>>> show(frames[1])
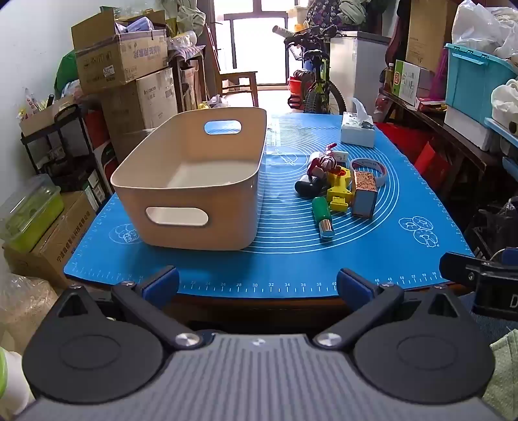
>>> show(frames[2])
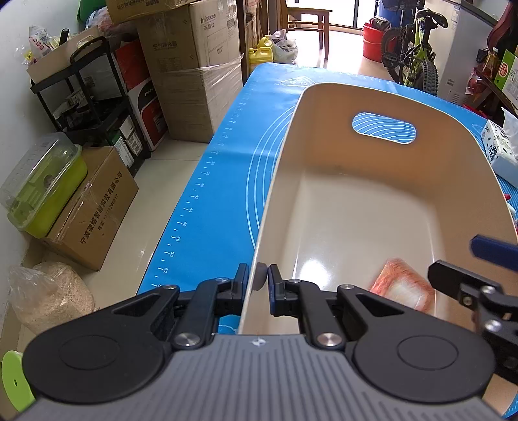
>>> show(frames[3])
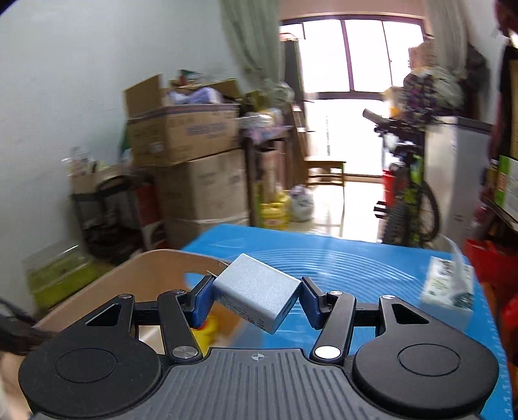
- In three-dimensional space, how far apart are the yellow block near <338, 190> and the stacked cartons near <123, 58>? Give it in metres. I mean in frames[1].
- Roughly 0.982 metres in a straight line.
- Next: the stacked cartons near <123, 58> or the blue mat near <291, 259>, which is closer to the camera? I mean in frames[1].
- The blue mat is closest.
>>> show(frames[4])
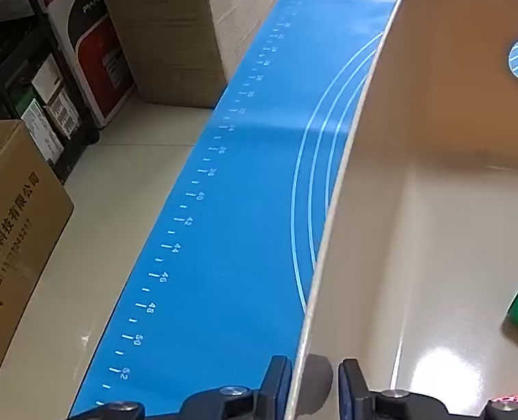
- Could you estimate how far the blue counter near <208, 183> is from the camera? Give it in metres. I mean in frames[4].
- 0.314 metres or so.
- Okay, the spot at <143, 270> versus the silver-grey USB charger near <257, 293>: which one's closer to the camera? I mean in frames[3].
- The silver-grey USB charger near <257, 293>.
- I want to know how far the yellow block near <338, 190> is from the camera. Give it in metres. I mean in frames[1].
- The camera is 0.391 metres from the yellow block near <338, 190>.
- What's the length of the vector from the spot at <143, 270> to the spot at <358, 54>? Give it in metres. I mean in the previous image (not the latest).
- That's roughly 3.238 metres.
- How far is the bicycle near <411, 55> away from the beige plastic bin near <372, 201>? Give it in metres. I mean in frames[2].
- 0.939 metres or so.
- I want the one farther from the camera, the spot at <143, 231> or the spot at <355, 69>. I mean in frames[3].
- Probably the spot at <355, 69>.
